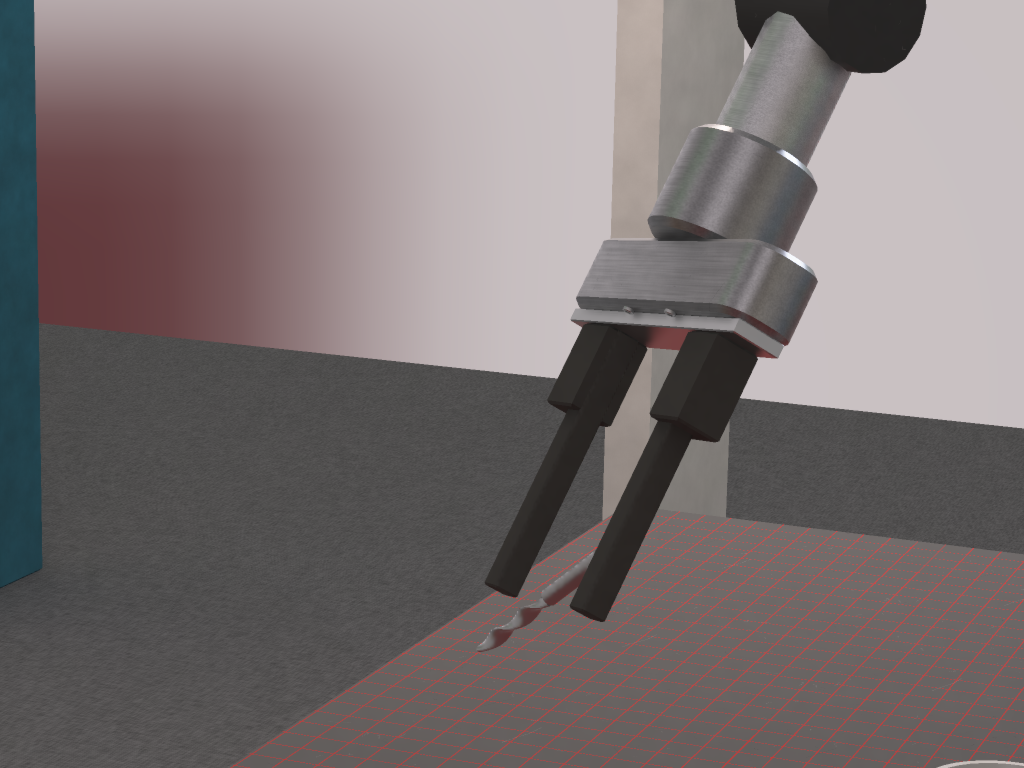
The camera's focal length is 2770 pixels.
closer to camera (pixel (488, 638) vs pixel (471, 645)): pixel (488, 638)
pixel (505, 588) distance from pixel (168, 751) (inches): 108
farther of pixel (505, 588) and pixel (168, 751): pixel (168, 751)
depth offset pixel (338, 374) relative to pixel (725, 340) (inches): 202
